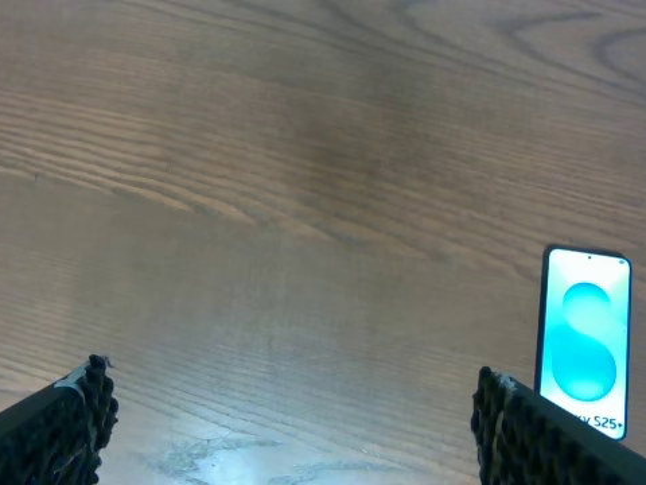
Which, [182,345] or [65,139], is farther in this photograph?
[65,139]

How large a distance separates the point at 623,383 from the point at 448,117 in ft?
0.92

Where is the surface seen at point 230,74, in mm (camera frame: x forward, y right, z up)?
(425, -91, 165)

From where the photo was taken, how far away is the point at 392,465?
0.37 metres

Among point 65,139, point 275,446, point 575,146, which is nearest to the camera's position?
point 275,446

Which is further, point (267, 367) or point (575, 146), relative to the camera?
point (575, 146)

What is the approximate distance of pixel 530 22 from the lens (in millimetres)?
453

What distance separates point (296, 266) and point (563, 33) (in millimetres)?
358

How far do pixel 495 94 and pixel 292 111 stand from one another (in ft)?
0.65

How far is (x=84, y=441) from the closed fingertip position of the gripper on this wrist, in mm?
44

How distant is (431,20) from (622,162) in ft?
0.76

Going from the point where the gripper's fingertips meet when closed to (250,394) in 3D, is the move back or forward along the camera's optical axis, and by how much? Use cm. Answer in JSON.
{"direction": "forward", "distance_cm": 27.8}

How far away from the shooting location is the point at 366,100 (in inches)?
16.84

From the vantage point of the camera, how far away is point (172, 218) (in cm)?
39.6

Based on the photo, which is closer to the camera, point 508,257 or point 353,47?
point 508,257

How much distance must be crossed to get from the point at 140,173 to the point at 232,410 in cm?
23.1

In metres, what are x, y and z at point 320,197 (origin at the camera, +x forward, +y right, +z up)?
(0.408, -0.003, 0.042)

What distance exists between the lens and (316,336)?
15.17 inches

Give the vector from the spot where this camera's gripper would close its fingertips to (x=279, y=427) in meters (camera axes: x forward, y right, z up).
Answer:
(0.275, -0.031, -0.124)

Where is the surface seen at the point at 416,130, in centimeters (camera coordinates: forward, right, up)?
(42.5, 8.9, 10.8)

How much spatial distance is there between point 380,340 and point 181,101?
0.29 m

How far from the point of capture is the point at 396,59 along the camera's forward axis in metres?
0.44

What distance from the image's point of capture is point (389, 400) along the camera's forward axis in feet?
1.24

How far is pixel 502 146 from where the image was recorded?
1.401ft

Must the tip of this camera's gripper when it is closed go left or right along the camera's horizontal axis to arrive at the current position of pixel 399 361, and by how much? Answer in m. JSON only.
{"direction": "right", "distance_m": 0.072}

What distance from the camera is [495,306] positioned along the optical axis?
1.308 feet

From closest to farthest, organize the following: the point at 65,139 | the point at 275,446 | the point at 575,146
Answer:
the point at 275,446, the point at 65,139, the point at 575,146
